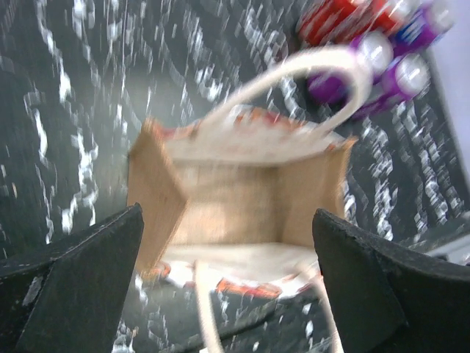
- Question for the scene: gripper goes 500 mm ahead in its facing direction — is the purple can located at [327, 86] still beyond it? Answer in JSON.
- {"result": false}
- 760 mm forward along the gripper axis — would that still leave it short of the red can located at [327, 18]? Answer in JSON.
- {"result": false}
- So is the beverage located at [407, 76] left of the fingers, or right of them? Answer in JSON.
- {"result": "right"}
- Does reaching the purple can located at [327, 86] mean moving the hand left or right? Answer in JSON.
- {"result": "right"}
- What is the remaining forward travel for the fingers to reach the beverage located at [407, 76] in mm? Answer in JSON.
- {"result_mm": 290}
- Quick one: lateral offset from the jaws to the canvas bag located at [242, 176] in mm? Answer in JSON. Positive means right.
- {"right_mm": 18}
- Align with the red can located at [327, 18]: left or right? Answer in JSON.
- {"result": "right"}
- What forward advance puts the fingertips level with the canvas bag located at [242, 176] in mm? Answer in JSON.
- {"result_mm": 185}
